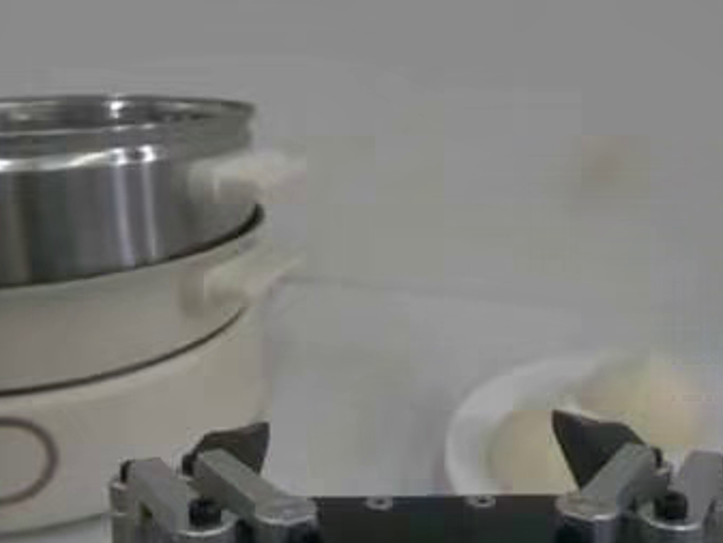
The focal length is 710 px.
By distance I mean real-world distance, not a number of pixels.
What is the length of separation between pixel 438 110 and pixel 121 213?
45.0 cm

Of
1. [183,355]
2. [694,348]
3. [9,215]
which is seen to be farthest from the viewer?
[694,348]

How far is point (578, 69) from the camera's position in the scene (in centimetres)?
69.3

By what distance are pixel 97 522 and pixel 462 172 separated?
19.45 inches

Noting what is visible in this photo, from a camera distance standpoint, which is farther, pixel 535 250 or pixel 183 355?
pixel 535 250

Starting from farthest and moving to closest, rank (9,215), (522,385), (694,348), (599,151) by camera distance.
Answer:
1. (599,151)
2. (694,348)
3. (522,385)
4. (9,215)

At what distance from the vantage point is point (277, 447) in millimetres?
489

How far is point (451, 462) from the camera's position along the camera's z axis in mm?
439

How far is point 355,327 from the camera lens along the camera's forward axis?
0.688 metres

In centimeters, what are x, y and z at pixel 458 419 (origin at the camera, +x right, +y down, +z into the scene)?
(6.7, 10.2, 48.8)

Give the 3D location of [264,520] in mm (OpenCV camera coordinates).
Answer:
(-20, 52, 147)

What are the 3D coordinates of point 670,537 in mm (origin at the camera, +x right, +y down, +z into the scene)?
(65, 56, 145)

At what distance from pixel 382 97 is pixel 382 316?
0.234 meters

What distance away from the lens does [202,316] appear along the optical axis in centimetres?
41.6

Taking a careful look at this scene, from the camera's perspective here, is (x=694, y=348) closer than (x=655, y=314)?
Yes

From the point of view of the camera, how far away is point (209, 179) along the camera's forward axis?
399 mm

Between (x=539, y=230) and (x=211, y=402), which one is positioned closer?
(x=211, y=402)

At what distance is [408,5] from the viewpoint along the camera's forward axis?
72.2cm

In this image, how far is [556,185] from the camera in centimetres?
73.0

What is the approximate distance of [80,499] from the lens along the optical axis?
39.7 centimetres

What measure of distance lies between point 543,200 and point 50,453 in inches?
20.98

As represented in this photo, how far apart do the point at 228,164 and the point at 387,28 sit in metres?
0.394

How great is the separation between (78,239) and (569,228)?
0.526 meters
